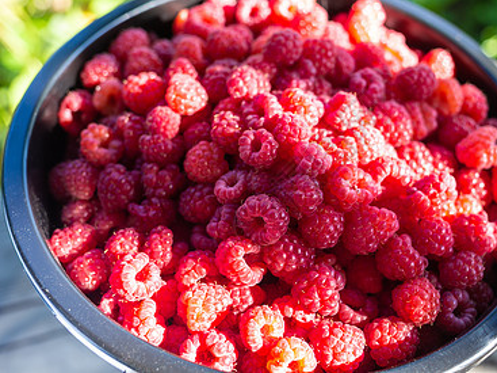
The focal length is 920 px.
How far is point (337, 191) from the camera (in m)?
0.334
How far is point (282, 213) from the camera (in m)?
0.325
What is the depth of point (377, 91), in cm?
37.5
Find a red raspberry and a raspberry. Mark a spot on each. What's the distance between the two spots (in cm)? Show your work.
Red raspberry: at (369, 228), depth ≈ 33.5 cm
Raspberry: at (263, 219), depth ≈ 32.9 cm
Offset in the image plane ≈ 3.8 cm
Depth offset = 33.5 − 32.9 = 0.6 cm
Total distance = √(offset in the image plane² + depth offset²) = √(3.8² + 0.6²) = 3.8 cm
